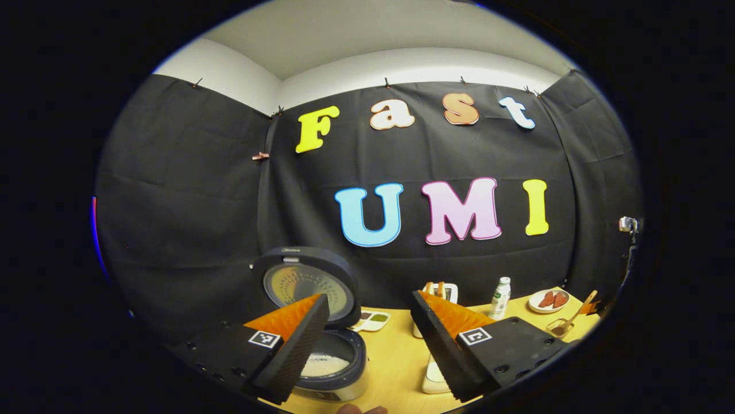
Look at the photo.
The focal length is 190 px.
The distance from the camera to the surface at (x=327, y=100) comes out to 0.998 m.
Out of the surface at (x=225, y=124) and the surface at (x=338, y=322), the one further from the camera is the surface at (x=225, y=124).
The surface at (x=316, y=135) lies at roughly 0.982 m from the camera.
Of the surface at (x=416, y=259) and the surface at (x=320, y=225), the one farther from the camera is the surface at (x=320, y=225).
